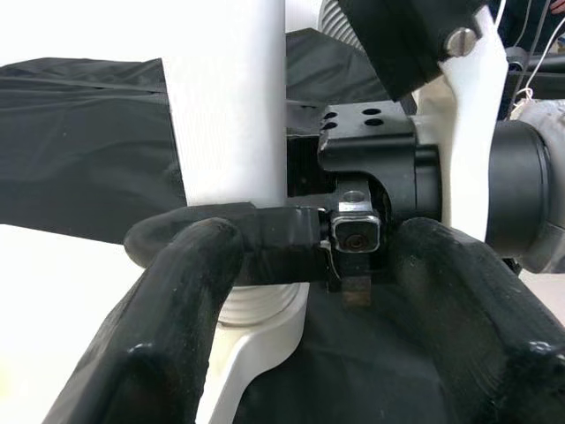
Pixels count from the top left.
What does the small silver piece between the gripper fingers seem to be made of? It seems to be made of metal.
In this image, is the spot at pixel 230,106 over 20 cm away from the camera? nope
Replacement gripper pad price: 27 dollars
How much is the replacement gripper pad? The replacement gripper pad costs 27 dollars.
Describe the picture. A close-up wrist-camera view shows black gripper fingers around a small silver and black piece, with white and black machine parts and dark fabric-like sheeting behind them.
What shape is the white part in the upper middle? Long and slightly tapered
